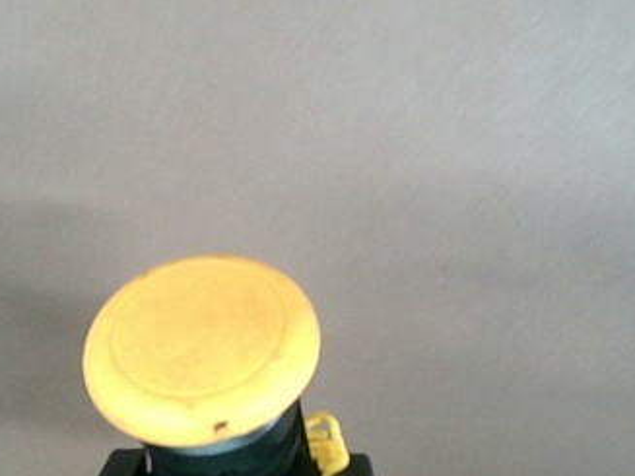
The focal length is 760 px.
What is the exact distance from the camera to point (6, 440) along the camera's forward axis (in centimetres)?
25.6

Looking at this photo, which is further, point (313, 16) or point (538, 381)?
point (538, 381)

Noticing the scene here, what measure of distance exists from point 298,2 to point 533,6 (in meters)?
0.081

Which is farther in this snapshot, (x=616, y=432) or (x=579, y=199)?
(x=616, y=432)

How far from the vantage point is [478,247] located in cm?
27.1

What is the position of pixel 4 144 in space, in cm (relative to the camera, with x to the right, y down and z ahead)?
(-10.1, -3.0, 23.9)

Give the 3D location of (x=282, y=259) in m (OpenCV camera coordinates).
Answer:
(-0.012, 0.007, 0.261)

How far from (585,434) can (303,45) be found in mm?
181

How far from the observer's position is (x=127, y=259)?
0.252 metres

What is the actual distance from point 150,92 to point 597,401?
200mm

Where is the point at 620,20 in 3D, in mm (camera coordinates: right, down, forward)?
(105, -75, 264)

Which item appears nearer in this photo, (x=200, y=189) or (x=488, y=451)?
(x=200, y=189)

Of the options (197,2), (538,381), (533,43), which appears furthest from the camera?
(538,381)

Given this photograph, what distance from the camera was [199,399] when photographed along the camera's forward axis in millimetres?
112

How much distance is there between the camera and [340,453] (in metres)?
0.152

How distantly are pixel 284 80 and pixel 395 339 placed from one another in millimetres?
99

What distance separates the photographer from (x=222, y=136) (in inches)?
9.82

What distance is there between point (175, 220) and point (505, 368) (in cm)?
13.3

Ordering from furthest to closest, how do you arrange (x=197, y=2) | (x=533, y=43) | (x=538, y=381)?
(x=538, y=381) → (x=533, y=43) → (x=197, y=2)

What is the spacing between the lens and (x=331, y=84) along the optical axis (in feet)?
0.828

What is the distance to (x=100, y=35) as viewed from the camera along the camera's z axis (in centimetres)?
23.7

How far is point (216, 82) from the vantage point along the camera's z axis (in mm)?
246

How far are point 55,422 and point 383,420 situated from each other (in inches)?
4.61
